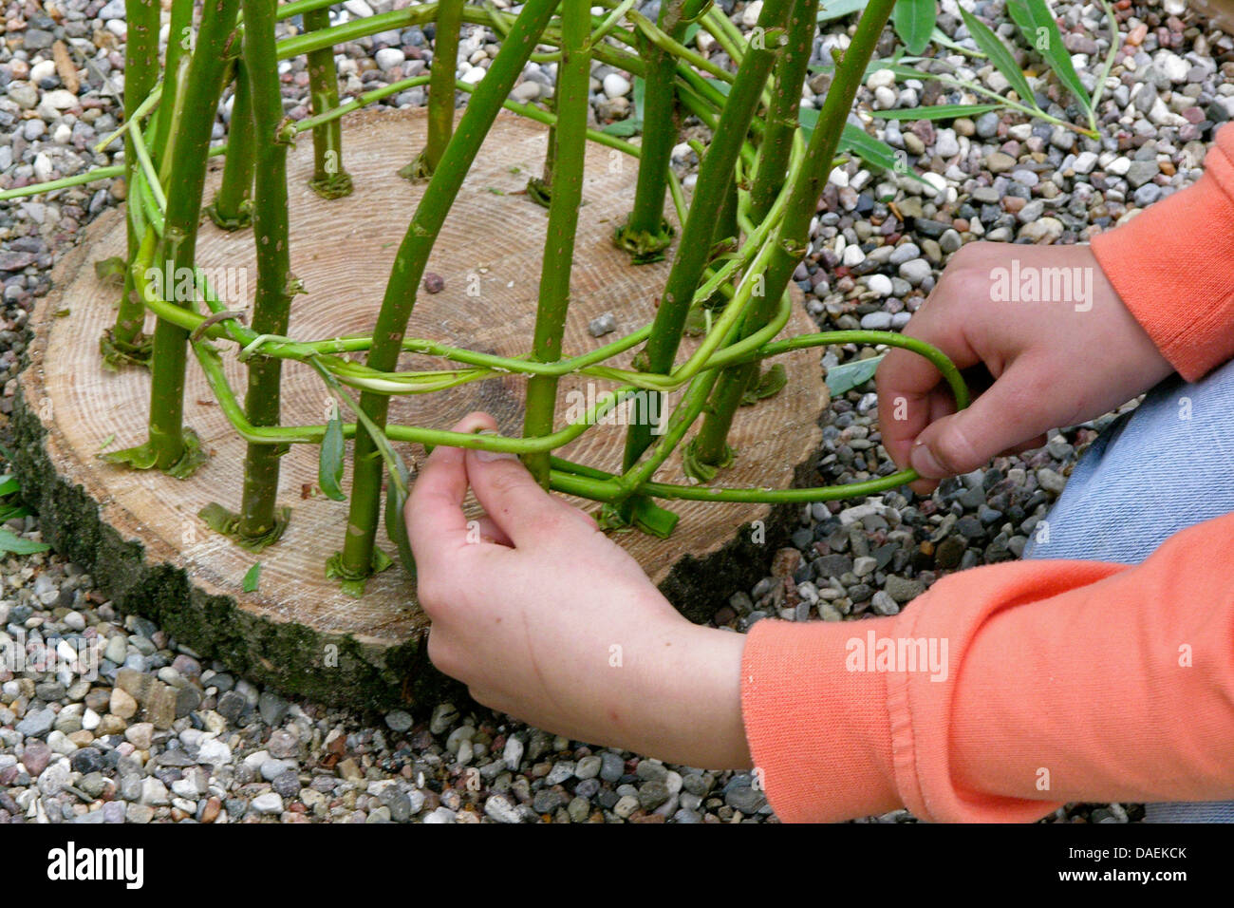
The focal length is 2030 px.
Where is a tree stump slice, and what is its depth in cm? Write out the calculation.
Location: (346, 302)
Opposite edges: (26, 487), (810, 320)
Apparent size = √((810 − 26)² + (487 − 320)²) = 802 px
True size ≈ 37.8 cm
Distance = focal length × true size / apparent size = 2030 × 37.8 / 802 = 95.7 cm
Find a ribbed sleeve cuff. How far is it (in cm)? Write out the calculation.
Location: (818, 719)
Opposite edges: (791, 623), (840, 818)
Apparent size = √((840 − 791)² + (818 − 623)²) = 201 px
True size ≈ 7.6 cm
Distance = focal length × true size / apparent size = 2030 × 7.6 / 201 = 76.8 cm
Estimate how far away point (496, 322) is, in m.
1.014
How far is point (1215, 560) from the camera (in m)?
0.734
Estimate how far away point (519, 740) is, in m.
0.928
